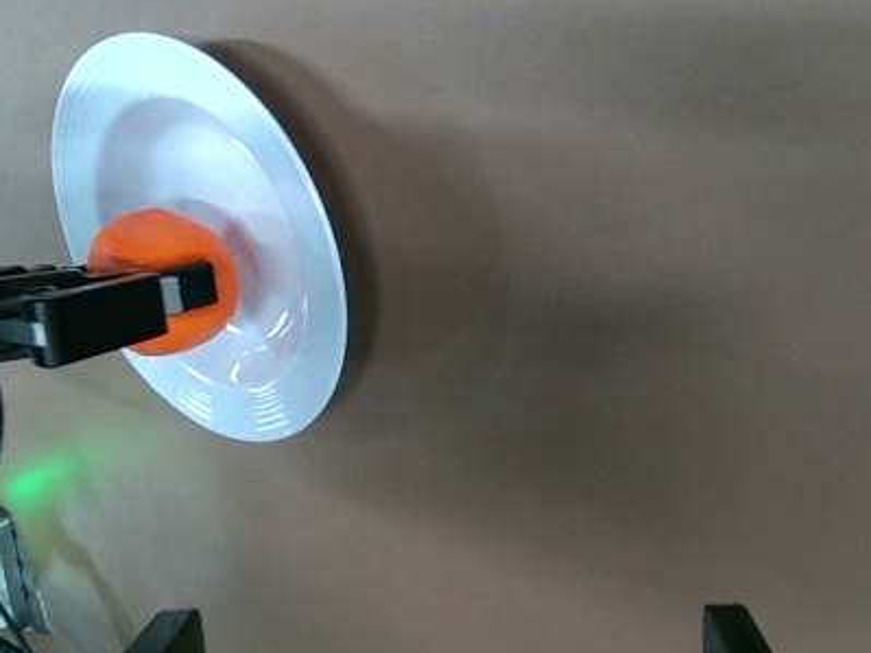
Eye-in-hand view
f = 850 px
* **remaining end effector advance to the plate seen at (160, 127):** 29.2 centimeters
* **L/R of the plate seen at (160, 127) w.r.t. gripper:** Left
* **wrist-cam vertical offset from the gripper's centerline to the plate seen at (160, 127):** 12.3 centimeters up
